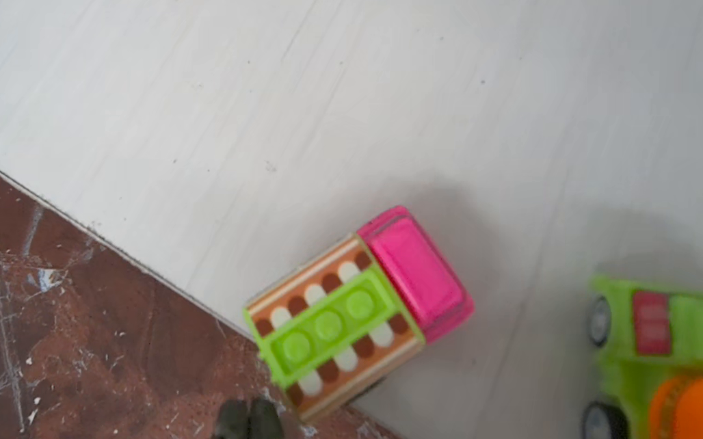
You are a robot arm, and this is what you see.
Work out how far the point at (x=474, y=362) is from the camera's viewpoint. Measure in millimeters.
131mm
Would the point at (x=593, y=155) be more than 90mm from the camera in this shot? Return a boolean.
true
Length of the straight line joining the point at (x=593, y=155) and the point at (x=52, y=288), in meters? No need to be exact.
0.21m
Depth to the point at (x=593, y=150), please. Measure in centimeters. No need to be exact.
15cm
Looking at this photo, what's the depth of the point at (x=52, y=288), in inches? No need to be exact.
7in
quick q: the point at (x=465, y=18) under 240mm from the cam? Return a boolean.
true
